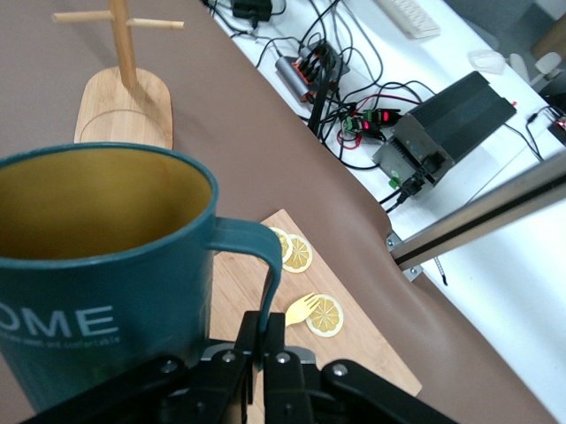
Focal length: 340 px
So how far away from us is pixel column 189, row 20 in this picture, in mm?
670 mm.

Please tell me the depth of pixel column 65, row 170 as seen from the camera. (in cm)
14.2 cm.

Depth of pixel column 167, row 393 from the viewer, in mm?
106 mm.

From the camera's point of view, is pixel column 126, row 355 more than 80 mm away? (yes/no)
Yes.

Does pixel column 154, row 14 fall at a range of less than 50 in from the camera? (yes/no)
Yes.

